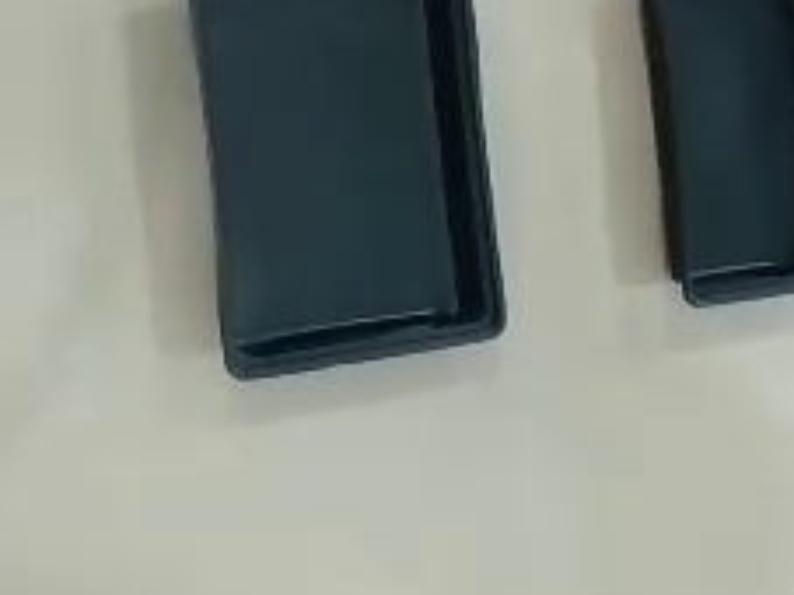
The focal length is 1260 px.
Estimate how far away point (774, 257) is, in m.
0.709
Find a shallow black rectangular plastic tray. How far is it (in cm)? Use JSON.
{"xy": [355, 239], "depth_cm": 59.6}
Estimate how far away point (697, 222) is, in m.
0.682
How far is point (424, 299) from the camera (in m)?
0.612
